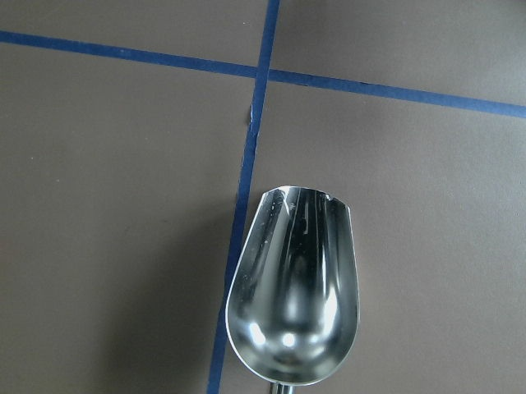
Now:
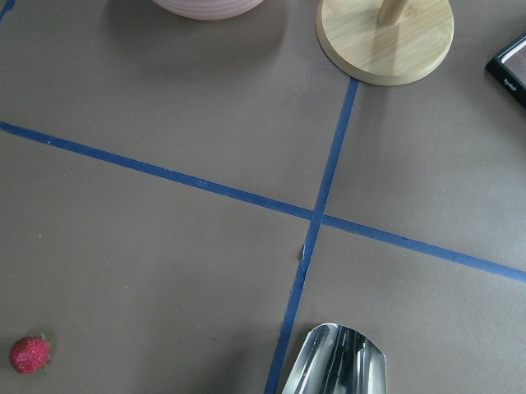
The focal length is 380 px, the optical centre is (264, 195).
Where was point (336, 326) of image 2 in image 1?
[293, 188]
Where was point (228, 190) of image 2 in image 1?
[156, 57]
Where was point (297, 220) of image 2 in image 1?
[241, 80]
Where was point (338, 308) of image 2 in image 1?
[296, 169]
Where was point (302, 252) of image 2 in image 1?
[249, 115]
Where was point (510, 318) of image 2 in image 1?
[486, 155]
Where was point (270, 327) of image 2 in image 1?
[225, 200]
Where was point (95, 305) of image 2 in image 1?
[28, 204]
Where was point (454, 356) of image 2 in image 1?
[426, 203]
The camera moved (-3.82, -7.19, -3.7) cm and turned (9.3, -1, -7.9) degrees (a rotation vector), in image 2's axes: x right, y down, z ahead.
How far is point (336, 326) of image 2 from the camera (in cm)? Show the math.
In image 1: (293, 188)
Lens distortion: small
Corrected for the turn = (293, 188) rotated by (-9.3, 1, 7.9) degrees = (296, 254)
Parallax in y = 254 - 326 = -72 px
Pixels from centre = 254 - 195 = 59 px
Depth = (focal length × move down - pixels from centre × move ahead) / parallax = (380 × (-7.19) - 59 × (-3.7)) / (-72) = (-2732.2 - (-218.3)) / (-72) = -2513.9 / (-72) = 34.9 cm
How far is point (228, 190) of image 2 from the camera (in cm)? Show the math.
In image 1: (156, 57)
Lens distortion: small
Corrected for the turn = (156, 57) rotated by (-9.3, 1, 7.9) degrees = (183, 112)
Parallax in y = 112 - 190 = -78 px
Pixels from centre = 112 - 195 = -83 px
Depth = (focal length × move down - pixels from centre × move ahead) / parallax = (380 × (-7.19) - (-83) × (-3.7)) / (-78) = (-2732.2 - 307.1) / (-78) = -3039.3 / (-78) = 39.0 cm
